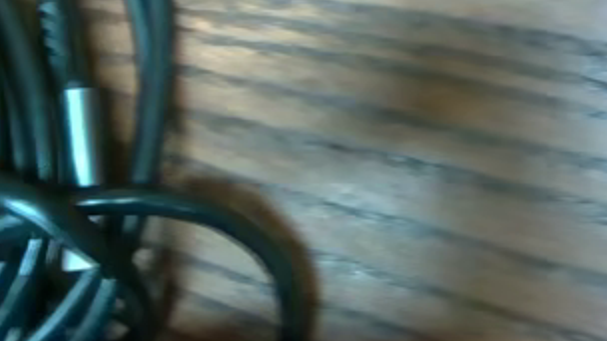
Quick one: depth of the spot at pixel column 448, row 24, in inches? A rough figure will do. Digits only.
4
The spot at pixel column 264, row 332 is how far from the camera, in inches? A rough figure will do. Digits only.
4
Give me the depth of the spot at pixel column 166, row 160. In inches, please. A rough figure will do. Digits only.
4
Q: distance between the spot at pixel column 166, row 160 and the spot at pixel column 448, row 24, in inches? A rough figure will do. Digits only.
2
How far away from the viewer does the spot at pixel column 302, row 44 sit, in inches? A rough figure will do. Digits only.
4
